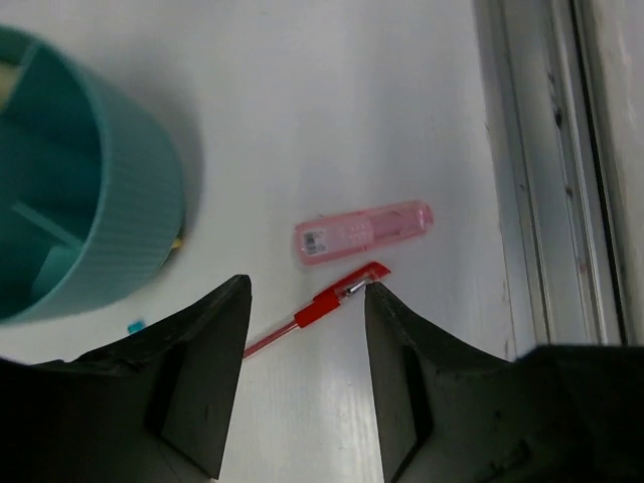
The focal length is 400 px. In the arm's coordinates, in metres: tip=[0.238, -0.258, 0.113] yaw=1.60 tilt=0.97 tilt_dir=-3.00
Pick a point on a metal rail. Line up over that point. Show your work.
Metal rail: pixel (525, 192)
Spot straight below the gripper: (339, 284)
Gap right in the picture ≈ 0.113 m
Gap up in the picture ≈ 0.057 m
Picture right, in the arm's axes = (cos(yaw), sin(yaw)) = (cos(1.60), sin(1.60)) = (-0.029, 1.000)
Picture up, in the arm's axes = (-sin(yaw), cos(yaw)) = (-1.000, -0.029)
Move = gap right · picture right + gap up · picture up = 0.113 · (-0.029, 1.000) + 0.057 · (-1.000, -0.029) = (-0.060, 0.111) m
New position = tip + move = (0.238, -0.258) + (-0.060, 0.111) = (0.178, -0.147) m
Length of the move = √((-0.060)² + 0.111²) = 0.126 m
Already lined up (within 0.02 m)? 0.126 ≥ 0.02, so no
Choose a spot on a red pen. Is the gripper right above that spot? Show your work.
Red pen: pixel (324, 305)
Spot straight below the gripper: (339, 284)
Gap right in the picture ≈ -0.008 m
Gap up in the picture ≈ -0.012 m
Picture right, in the arm's axes = (cos(yaw), sin(yaw)) = (cos(1.60), sin(1.60)) = (-0.029, 1.000)
Picture up, in the arm's axes = (-sin(yaw), cos(yaw)) = (-1.000, -0.029)
Move = gap right · picture right + gap up · picture up = -0.008 · (-0.029, 1.000) + (-0.012) · (-1.000, -0.029) = (0.012, -0.008) m
New position = tip + move = (0.238, -0.258) + (0.012, -0.008) = (0.250, -0.266) m
Length of the move = √(0.012² + (-0.008)²) = 0.014 m
Lined up (within 0.02 m)? 0.014 < 0.02, so yes
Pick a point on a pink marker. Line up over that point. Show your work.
Pink marker: pixel (364, 231)
Spot straight below the gripper: (339, 284)
Gap right in the picture ≈ 0.016 m
Gap up in the picture ≈ 0.034 m
Picture right, in the arm's axes = (cos(yaw), sin(yaw)) = (cos(1.60), sin(1.60)) = (-0.029, 1.000)
Picture up, in the arm's axes = (-sin(yaw), cos(yaw)) = (-1.000, -0.029)
Move = gap right · picture right + gap up · picture up = 0.016 · (-0.029, 1.000) + 0.034 · (-1.000, -0.029) = (-0.034, 0.015) m
New position = tip + move = (0.238, -0.258) + (-0.034, 0.015) = (0.204, -0.243) m
Length of the move = √((-0.034)² + 0.015²) = 0.037 m
Already lined up (within 0.02 m)? 0.037 ≥ 0.02, so no
